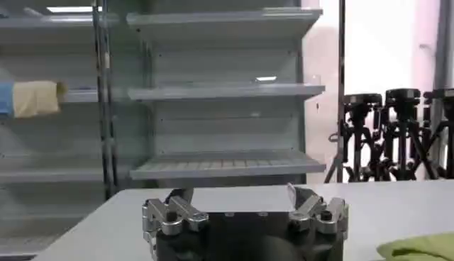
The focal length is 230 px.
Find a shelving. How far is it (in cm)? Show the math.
Pixel: (227, 92)
Edge pixels: (128, 94), (325, 88)
Apparent size = sqrt((325 - 128)^2 + (94 - 88)^2) = 197 px
Real size: about 90.4 cm
Distance = focal length * real size / apparent size = 230 * 90.4 / 197 = 105.5 cm
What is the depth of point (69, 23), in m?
1.06
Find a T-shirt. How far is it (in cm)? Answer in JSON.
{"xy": [418, 247], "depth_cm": 30.7}
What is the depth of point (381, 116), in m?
1.08
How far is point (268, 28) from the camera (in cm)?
120.8
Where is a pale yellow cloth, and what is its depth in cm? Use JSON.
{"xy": [37, 98], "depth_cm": 103.0}
